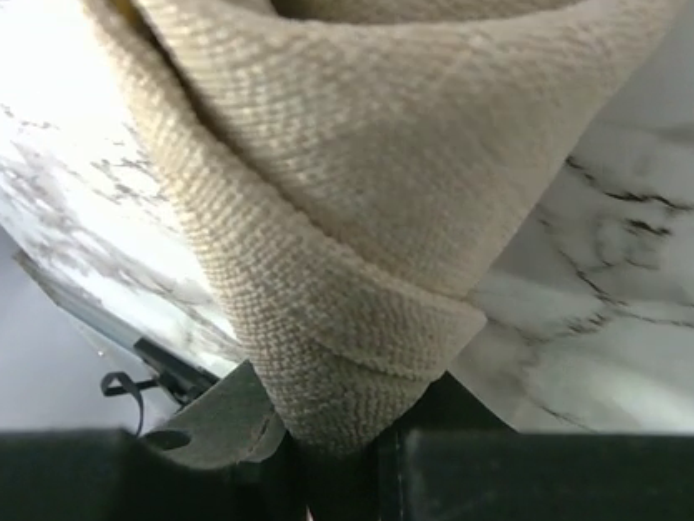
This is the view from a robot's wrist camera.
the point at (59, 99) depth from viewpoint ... 24.7 centimetres
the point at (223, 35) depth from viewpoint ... 5.9 centimetres
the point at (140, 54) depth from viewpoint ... 6.5 centimetres
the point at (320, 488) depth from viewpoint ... 9.4 centimetres
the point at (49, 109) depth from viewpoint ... 26.3 centimetres
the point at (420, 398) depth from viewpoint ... 8.9 centimetres
